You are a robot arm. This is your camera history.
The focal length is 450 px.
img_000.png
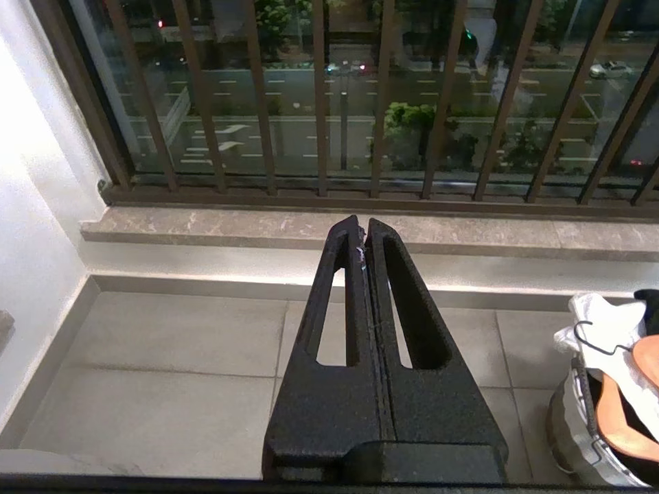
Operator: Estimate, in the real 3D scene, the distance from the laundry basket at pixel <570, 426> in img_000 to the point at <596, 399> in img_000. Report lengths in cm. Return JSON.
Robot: {"answer_cm": 8.2}
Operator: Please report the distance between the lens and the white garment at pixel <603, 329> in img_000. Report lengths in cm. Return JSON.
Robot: {"answer_cm": 82.2}
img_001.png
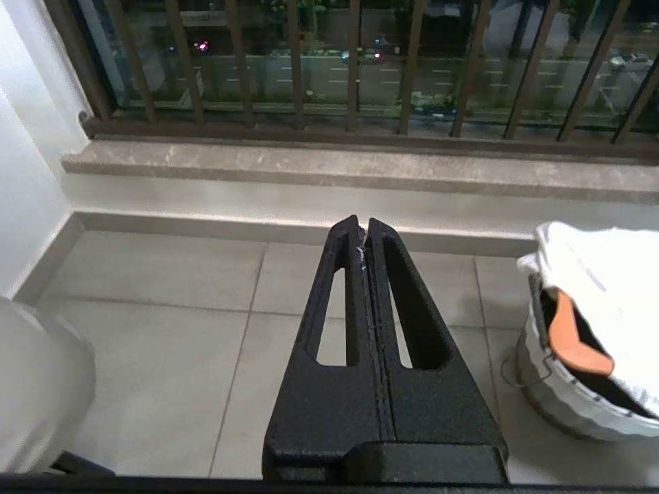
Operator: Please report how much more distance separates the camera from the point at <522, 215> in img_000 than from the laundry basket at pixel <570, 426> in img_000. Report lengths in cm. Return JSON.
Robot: {"answer_cm": 29.1}
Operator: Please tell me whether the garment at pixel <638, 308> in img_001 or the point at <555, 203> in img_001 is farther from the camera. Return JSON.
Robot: {"answer": "point at <555, 203> in img_001"}
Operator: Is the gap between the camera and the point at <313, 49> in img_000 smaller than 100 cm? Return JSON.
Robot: {"answer": true}
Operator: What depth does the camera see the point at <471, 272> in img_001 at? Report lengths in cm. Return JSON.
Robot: {"answer_cm": 121.4}
